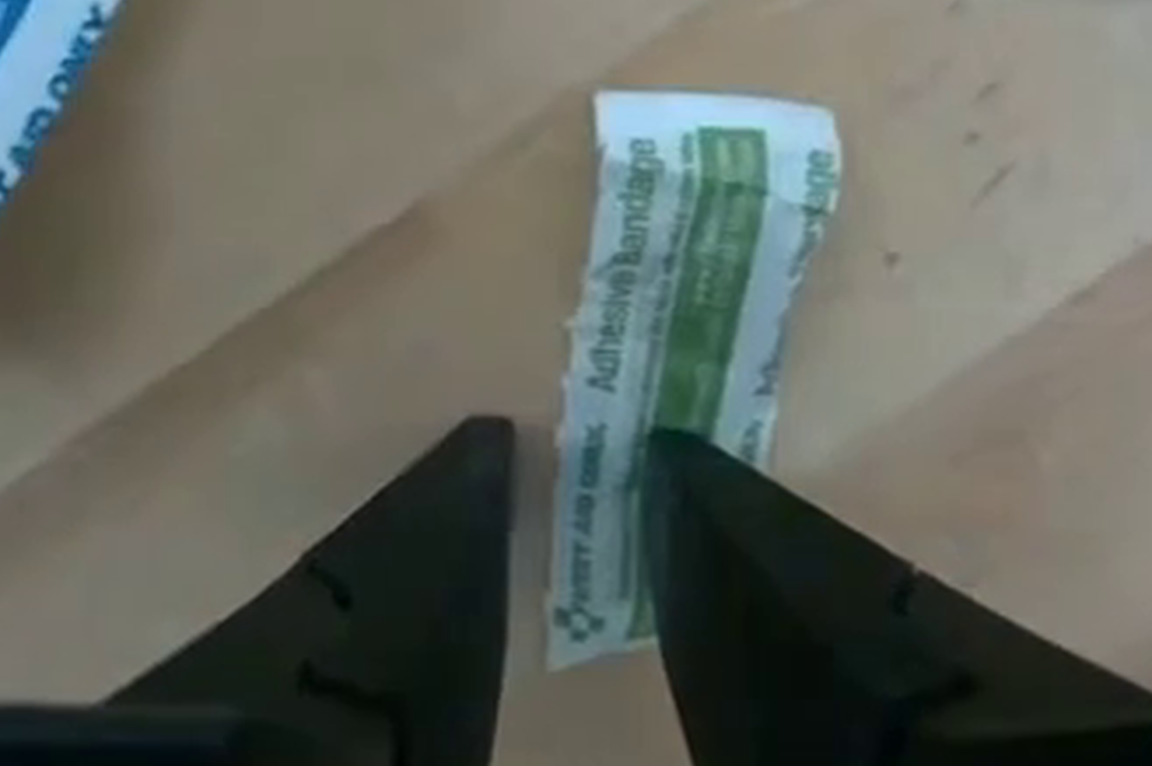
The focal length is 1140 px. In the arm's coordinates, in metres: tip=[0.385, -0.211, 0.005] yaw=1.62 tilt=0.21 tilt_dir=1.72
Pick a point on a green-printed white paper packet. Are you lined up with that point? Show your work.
Green-printed white paper packet: at (684, 323)
Going straight down, the gripper lands at: (555, 473)
Offset right in the picture ~ 0.010 m
Offset up in the picture ~ 0.018 m
Picture right, in the arm's axes = (cos(yaw), sin(yaw)) = (cos(1.62), sin(1.62)) = (-0.049, 0.999)
Picture up, in the arm's axes = (-sin(yaw), cos(yaw)) = (-0.999, -0.049)
Move = offset right * picture right + offset up * picture up = 0.010 * (-0.049, 0.999) + 0.018 * (-0.999, -0.049) = (-0.018, 0.009) m
New position = tip + move = (0.385, -0.211) + (-0.018, 0.009) = (0.367, -0.202) m
Distance to move = sqrt((-0.018)**2 + 0.009**2) = 0.02012 m
Lined up (within 0.02 m)? 0.02012 >= 0.02, so no
